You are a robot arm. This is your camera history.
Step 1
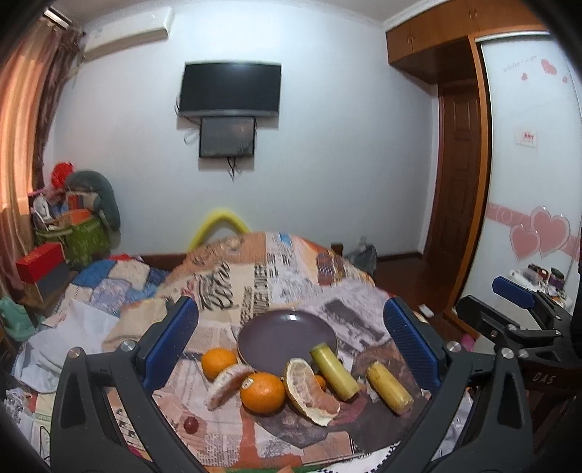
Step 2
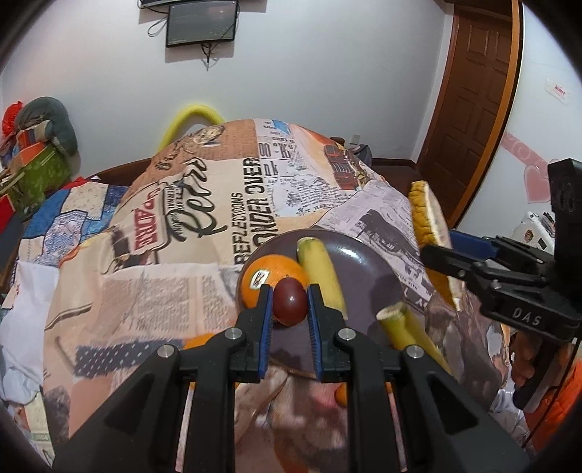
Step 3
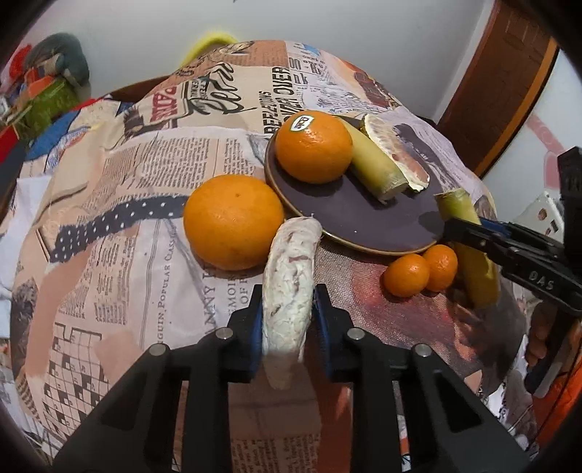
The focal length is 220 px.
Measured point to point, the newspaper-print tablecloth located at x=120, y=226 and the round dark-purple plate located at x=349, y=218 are 0.18 m apart.
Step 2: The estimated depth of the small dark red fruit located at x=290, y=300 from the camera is 0.11 m.
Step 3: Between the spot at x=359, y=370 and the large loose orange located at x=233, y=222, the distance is 0.09 m.
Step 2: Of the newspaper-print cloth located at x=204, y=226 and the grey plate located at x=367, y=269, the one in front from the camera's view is the grey plate.
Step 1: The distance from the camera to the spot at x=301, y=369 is 0.29 m.
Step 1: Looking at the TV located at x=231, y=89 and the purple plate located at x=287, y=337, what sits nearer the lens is the purple plate.
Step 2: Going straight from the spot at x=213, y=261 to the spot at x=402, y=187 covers 1.95 m.
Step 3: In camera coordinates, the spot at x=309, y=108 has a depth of 0.33 m.
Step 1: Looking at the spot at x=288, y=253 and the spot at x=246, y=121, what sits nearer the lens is the spot at x=288, y=253.
